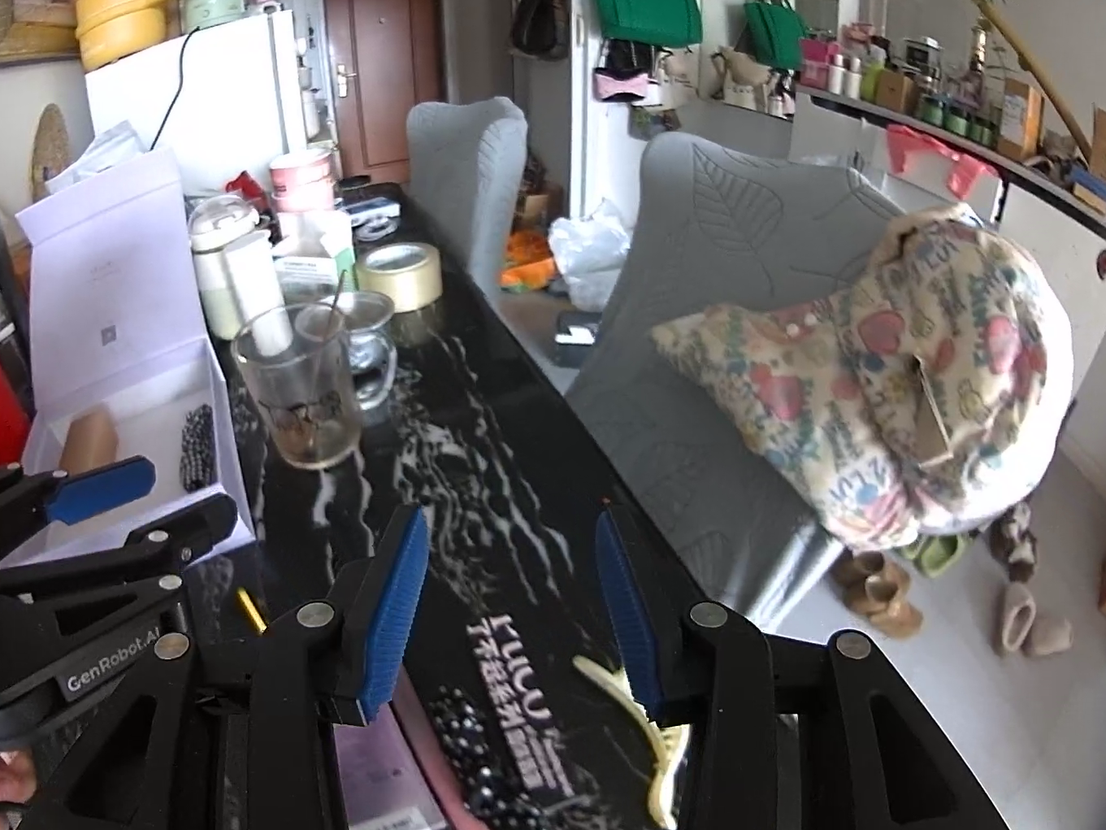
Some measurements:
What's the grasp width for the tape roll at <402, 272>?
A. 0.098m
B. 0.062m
A

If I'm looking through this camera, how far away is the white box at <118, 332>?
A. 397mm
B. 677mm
A

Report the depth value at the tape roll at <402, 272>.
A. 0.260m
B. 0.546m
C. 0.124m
B

